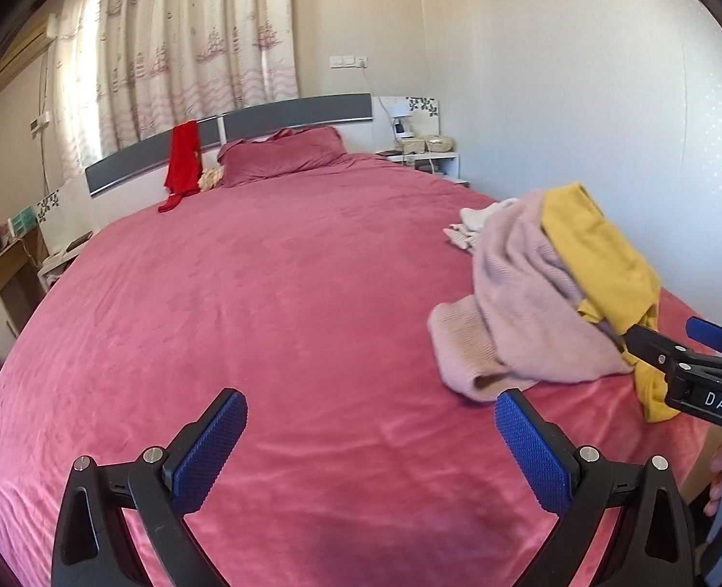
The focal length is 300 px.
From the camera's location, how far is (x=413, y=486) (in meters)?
0.23

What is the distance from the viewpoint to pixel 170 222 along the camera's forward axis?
0.98 m

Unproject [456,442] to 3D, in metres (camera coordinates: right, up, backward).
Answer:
(0.096, -0.149, -0.261)

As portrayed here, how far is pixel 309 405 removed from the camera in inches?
12.18

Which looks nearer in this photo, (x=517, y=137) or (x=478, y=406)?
(x=478, y=406)

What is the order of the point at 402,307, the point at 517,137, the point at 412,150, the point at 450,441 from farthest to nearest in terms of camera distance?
the point at 412,150, the point at 517,137, the point at 402,307, the point at 450,441

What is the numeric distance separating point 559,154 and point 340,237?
1334 mm

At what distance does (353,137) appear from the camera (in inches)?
69.08

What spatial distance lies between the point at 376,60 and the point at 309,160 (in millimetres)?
1066

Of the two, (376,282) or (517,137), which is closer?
(376,282)

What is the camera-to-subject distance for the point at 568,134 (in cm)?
107.0

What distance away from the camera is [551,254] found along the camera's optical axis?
330 mm

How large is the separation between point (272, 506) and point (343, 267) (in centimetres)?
41.1

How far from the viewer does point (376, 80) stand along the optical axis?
173.9 cm

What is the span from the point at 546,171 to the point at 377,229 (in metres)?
1.26

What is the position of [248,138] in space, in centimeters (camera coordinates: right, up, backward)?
(-66.8, 91.9, -150.3)

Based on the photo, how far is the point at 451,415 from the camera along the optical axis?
28.9 cm

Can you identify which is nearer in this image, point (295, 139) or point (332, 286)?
point (332, 286)

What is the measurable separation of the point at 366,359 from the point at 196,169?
1599mm

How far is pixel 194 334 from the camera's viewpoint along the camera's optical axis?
0.42 m

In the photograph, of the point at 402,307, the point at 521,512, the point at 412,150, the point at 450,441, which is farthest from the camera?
the point at 412,150

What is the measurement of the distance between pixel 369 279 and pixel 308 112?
1564 millimetres

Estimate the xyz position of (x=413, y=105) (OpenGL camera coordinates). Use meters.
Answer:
(0.362, 1.351, -1.808)
